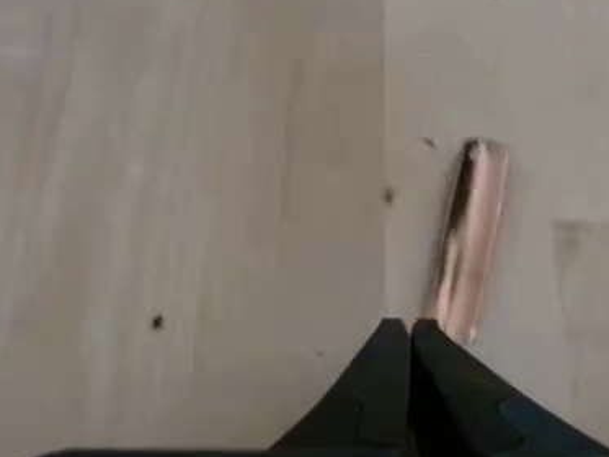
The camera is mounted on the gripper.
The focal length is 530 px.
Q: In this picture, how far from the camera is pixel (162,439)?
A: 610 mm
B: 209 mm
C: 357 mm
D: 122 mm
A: D
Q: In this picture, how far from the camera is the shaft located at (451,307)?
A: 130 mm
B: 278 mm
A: A
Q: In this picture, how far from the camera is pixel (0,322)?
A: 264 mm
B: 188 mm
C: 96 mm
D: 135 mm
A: D
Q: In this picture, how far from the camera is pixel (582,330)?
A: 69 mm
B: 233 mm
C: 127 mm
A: C
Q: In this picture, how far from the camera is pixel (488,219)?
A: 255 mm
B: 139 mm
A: B
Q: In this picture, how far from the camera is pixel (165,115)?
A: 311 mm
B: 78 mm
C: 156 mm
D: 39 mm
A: C
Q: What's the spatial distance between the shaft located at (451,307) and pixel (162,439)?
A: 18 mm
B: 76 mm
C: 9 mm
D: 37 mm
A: B
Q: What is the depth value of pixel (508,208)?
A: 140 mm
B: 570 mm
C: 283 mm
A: A
